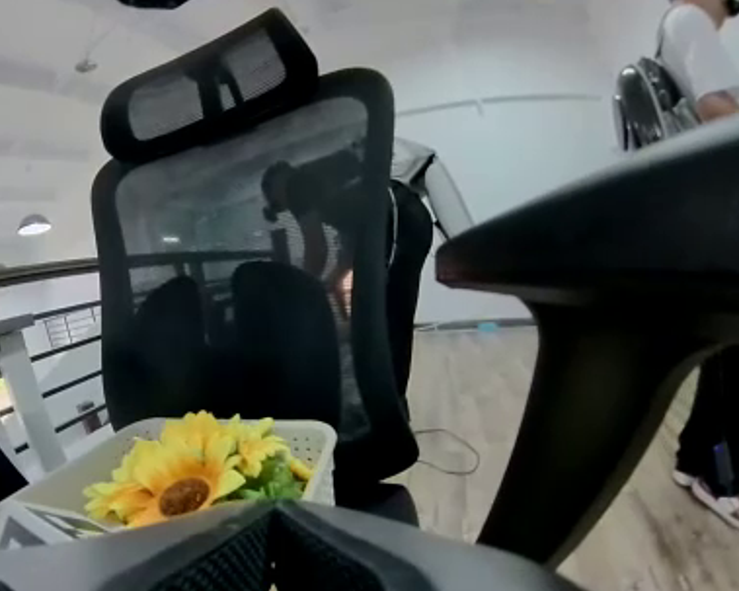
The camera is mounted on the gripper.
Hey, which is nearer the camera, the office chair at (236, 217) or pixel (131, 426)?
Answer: Pixel (131, 426).
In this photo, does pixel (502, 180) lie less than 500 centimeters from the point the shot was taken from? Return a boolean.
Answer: True
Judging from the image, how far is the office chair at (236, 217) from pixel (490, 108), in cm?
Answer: About 310 centimeters.
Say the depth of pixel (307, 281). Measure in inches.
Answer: About 14 inches.
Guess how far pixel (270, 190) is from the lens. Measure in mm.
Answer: About 372 millimeters.
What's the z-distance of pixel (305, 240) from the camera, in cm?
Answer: About 36 centimeters.
